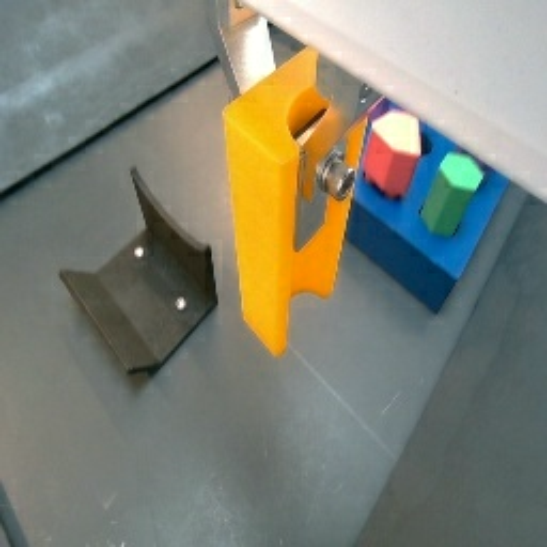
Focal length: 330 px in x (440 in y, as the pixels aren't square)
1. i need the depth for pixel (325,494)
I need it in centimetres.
28.2 cm
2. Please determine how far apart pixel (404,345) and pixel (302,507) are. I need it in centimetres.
16.2 cm
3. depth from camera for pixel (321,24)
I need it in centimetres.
7.7 cm
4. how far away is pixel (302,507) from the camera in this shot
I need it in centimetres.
27.7 cm
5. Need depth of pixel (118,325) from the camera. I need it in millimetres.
326 mm
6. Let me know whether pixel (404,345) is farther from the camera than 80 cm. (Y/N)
N
